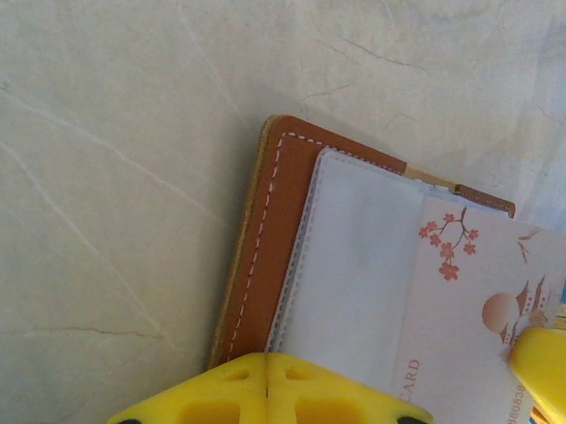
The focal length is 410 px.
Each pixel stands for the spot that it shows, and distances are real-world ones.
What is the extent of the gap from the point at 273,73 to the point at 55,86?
45mm

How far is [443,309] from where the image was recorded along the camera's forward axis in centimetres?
11.7

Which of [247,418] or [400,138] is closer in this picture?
[247,418]

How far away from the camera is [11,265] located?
0.06 meters

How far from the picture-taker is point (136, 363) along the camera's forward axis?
0.08m

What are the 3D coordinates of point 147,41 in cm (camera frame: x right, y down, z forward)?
(-2.3, -2.9, 6.9)

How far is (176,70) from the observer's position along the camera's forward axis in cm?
7.4

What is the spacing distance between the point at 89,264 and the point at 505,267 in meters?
0.12

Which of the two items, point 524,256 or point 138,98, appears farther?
point 524,256

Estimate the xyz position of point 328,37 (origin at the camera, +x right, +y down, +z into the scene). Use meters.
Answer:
(0.011, -0.042, 0.100)

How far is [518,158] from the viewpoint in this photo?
21.1 cm

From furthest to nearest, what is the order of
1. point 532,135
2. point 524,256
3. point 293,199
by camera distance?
point 532,135 > point 524,256 > point 293,199

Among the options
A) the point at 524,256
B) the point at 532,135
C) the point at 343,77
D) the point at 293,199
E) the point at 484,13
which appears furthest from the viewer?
the point at 532,135

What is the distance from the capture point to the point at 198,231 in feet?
0.27

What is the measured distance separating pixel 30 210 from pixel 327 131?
0.06 meters

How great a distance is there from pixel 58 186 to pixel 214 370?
45 mm

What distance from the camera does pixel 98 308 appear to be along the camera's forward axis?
0.228ft

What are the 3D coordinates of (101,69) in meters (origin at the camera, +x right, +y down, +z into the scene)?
(-0.029, -0.023, 0.064)

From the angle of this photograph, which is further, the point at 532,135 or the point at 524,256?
the point at 532,135

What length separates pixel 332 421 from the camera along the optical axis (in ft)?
0.23

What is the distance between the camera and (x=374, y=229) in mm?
100

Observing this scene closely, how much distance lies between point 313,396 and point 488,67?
0.15 metres

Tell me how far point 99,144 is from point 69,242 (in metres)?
0.02
